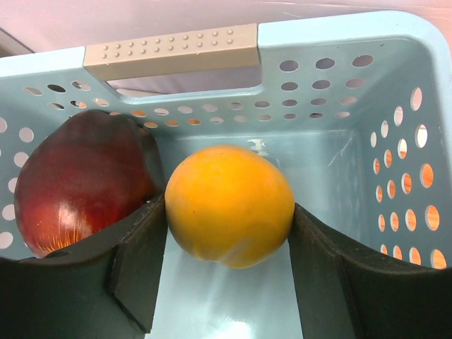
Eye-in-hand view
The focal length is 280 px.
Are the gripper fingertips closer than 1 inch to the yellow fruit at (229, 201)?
No
